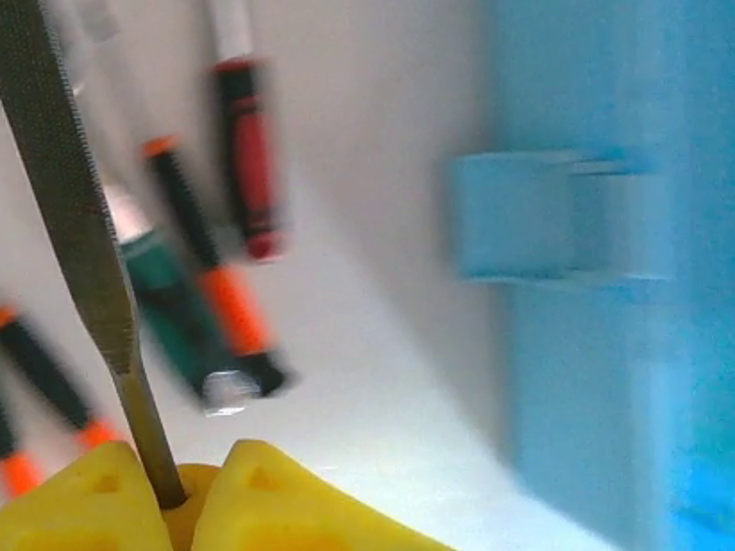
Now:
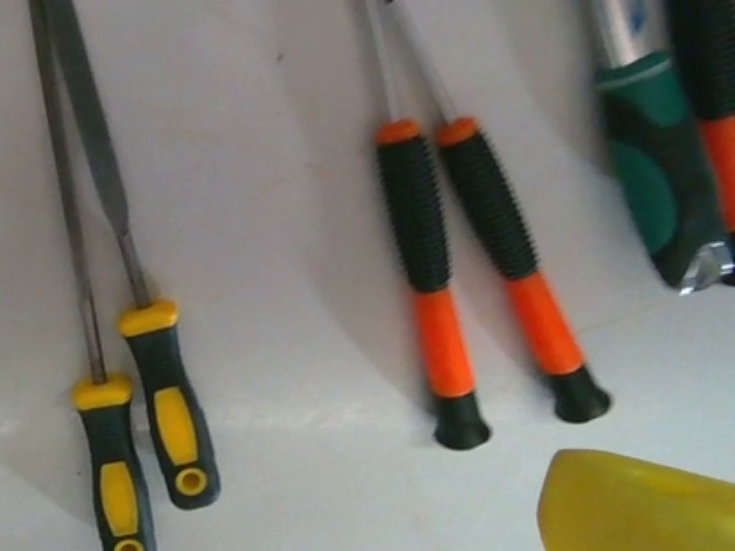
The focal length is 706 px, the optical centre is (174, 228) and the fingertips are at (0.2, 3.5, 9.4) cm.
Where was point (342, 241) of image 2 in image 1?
out of view
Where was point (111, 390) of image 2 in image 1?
out of view
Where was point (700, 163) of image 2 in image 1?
[196, 312]
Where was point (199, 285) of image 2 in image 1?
out of view
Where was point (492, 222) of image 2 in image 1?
[47, 387]
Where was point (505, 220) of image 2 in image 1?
[54, 384]
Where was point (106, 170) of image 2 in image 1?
out of view
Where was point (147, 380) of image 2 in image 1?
out of view
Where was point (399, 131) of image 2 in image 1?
out of view
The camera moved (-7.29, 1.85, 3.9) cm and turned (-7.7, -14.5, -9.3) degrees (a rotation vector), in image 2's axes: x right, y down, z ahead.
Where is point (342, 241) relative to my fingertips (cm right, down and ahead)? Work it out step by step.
Match in image 1: out of view, so can't triangulate
Depth by eye ≈ 19.4 cm
Right of the camera = (x − centre x) × depth / focal length = (342 − 174) × 19.4 / 706 = 4.6 cm
Down from the camera = (y − centre y) × depth / focal length = (241 − 228) × 19.4 / 706 = 0.4 cm
Offset = (right, down, depth) − fingertips = (4.6, 0.4, 19.4) − (0.2, 3.5, 9.4) = (4.4, -3.1, 10.0) cm
Would the fingertips close on that exact spot? no
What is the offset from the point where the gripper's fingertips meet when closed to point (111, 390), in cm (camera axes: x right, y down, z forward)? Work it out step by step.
Match in image 1: out of view, so can't triangulate
Depth by eye ≈ 19.0 cm
Right of the camera = (x − centre x) × depth / focal length = (111 − 174) × 19.0 / 706 = -1.7 cm
Down from the camera = (y − centre y) × depth / focal length = (390 − 228) × 19.0 / 706 = 4.4 cm
Offset = (right, down, depth) − fingertips = (-1.7, 4.4, 19.0) − (0.2, 3.5, 9.4) = (-1.9, 0.9, 9.6) cm
Would the fingertips close on that exact spot? no
